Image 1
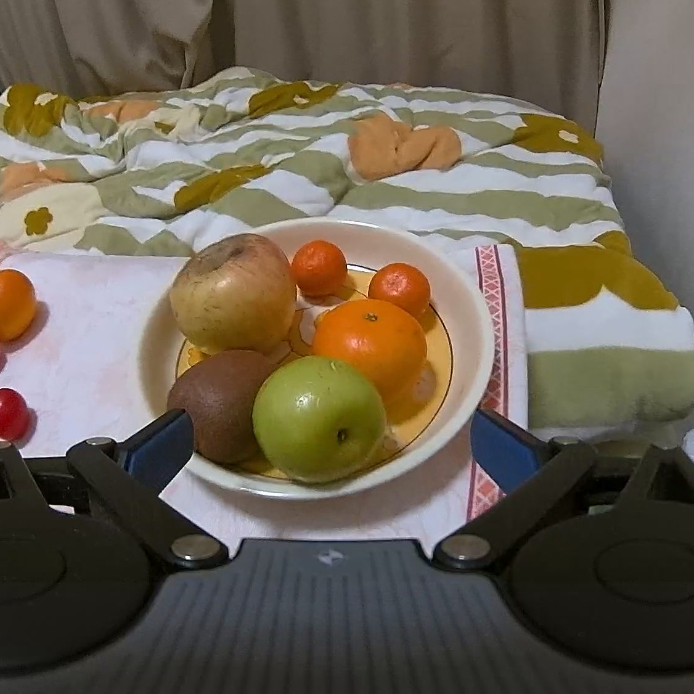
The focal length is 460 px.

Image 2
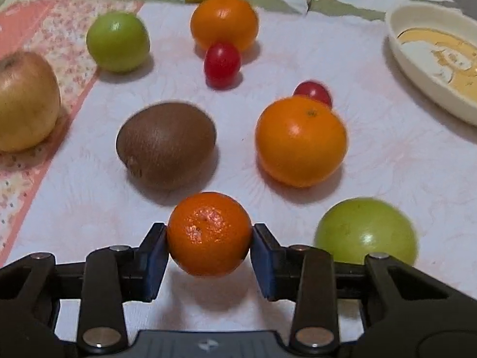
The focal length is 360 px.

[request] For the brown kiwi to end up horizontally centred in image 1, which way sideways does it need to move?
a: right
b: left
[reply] a: right
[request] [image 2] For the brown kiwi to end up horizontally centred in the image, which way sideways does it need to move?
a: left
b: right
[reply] b: right
